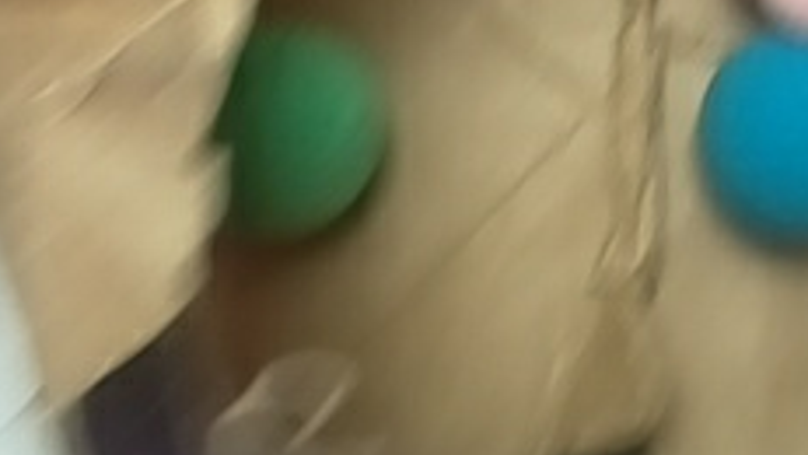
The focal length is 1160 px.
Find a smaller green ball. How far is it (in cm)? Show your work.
Pixel: (302, 127)
Endpoints: (302, 26), (302, 239)
Size in the image = 239 - 26 = 213 px
Physical size ≈ 4.0 cm
Depth = focal length * physical size / size in the image = 1160 * 4.0 / 213 = 21.8 cm
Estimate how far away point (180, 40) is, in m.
0.143
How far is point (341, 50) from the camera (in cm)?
22.2
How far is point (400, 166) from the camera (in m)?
0.239
